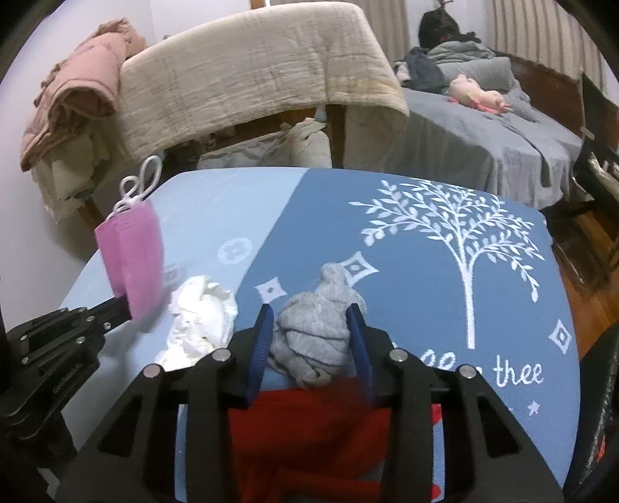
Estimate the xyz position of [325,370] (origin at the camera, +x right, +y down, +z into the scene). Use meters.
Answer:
(0.007, 0.057, 0.106)

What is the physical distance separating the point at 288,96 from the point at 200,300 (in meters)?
0.484

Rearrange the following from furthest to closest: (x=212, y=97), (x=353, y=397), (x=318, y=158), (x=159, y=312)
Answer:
(x=318, y=158), (x=212, y=97), (x=159, y=312), (x=353, y=397)

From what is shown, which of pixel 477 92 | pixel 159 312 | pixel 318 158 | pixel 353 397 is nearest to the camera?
pixel 353 397

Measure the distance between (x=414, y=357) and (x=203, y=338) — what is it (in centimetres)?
10.6

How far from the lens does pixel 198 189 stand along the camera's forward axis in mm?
303

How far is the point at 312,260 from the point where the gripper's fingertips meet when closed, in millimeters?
65

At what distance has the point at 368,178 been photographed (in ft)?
0.846

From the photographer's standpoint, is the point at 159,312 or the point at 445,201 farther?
the point at 445,201

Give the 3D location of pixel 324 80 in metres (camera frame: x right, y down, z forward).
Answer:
(0.029, -0.386, 0.427)

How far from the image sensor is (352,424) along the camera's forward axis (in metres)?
0.097

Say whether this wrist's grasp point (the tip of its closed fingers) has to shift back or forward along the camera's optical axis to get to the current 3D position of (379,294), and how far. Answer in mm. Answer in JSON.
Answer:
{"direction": "forward", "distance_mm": 30}

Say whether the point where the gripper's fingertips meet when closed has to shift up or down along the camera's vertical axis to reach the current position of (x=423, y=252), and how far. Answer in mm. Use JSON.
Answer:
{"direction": "up", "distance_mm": 37}

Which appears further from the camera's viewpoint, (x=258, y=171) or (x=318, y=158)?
(x=318, y=158)

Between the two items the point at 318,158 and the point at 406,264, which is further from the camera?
the point at 318,158

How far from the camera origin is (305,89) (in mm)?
433

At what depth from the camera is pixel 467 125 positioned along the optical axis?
550 mm

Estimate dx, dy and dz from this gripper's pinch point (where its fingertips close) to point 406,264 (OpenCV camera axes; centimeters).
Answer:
(7.2, -2.8, 4.3)

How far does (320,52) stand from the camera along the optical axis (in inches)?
14.72

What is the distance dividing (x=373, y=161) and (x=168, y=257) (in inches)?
20.10

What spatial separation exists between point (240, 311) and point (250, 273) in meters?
0.034

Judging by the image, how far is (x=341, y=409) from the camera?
0.102 meters

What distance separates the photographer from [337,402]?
0.105 metres

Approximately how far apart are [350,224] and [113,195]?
1.354 metres

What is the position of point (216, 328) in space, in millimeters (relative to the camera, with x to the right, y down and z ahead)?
(-52, 41, 119)

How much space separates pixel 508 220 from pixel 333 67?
0.458 m

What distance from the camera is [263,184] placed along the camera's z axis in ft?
0.910
